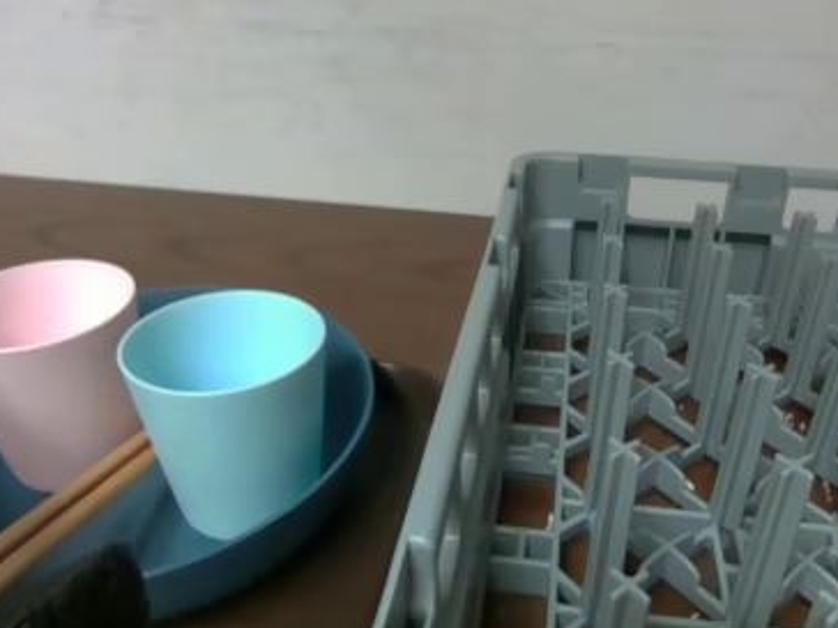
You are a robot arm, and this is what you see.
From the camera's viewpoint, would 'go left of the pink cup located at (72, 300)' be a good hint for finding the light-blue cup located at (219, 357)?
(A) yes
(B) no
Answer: B
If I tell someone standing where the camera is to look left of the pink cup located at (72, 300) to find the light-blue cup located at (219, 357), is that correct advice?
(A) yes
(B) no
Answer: B
